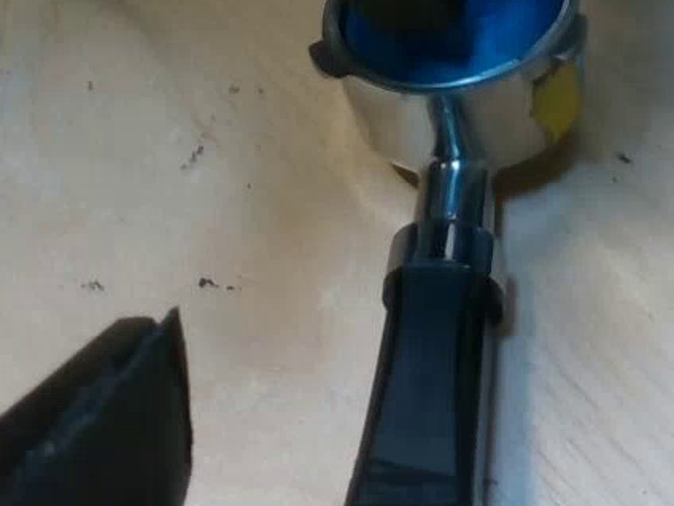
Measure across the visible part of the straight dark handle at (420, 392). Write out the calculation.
Actual size ≈ 2.1 cm
Endpoints: (374, 384), (480, 404)
Apparent size = √((480 - 374)² + (404 - 384)²) = 108 px
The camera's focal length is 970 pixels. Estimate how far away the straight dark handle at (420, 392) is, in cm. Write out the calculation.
Distance from the camera = focal length × actual size / apparent size = 970 × 2.1 / 108 = 18.9 cm
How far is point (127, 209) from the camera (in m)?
0.245
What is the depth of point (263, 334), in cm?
22.2
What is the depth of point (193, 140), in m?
0.256
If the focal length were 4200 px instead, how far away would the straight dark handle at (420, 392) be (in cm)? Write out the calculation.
Distance from the camera = focal length × actual size / apparent size = 4200 × 2.1 / 108 = 81.7 cm
